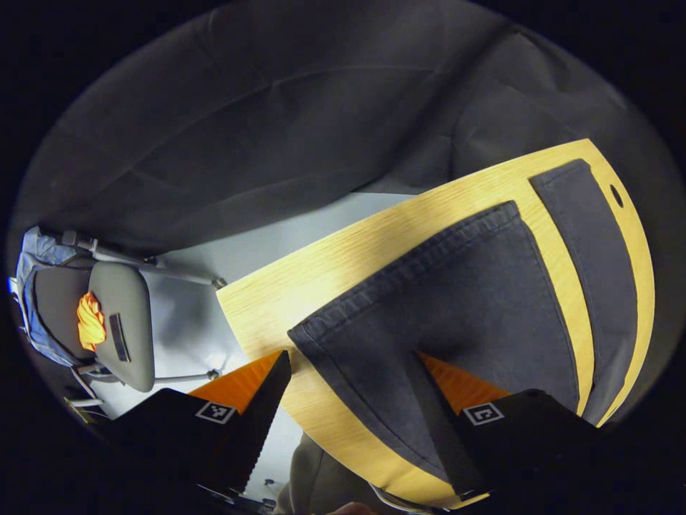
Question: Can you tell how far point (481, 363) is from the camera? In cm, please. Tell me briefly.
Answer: Point (481, 363) sits 13.7 centimeters from the camera.

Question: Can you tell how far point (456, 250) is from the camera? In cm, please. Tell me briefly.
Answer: Point (456, 250) sits 15.5 centimeters from the camera.

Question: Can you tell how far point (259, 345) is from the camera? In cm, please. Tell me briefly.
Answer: Point (259, 345) sits 15.5 centimeters from the camera.

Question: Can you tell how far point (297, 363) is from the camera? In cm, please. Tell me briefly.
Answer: Point (297, 363) sits 15.3 centimeters from the camera.

